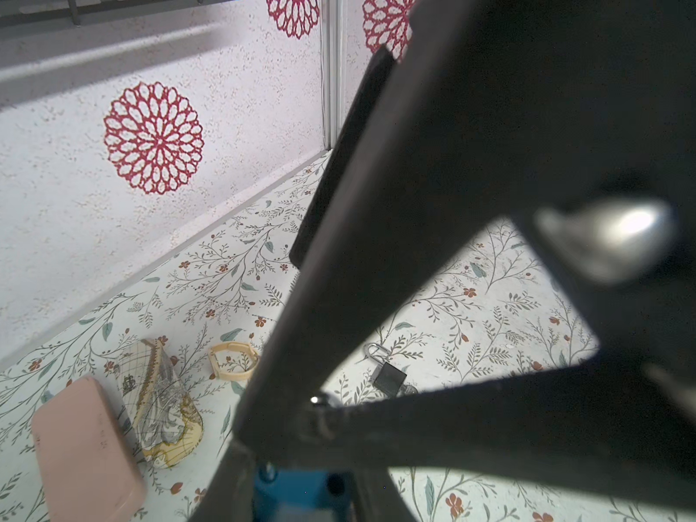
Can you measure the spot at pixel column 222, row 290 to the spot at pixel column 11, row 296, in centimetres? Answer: 29.8
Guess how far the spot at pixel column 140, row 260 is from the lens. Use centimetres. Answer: 49.9
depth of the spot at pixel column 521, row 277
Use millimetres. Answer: 496
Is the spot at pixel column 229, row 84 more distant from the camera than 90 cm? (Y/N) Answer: N
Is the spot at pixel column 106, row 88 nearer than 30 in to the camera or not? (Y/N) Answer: Y
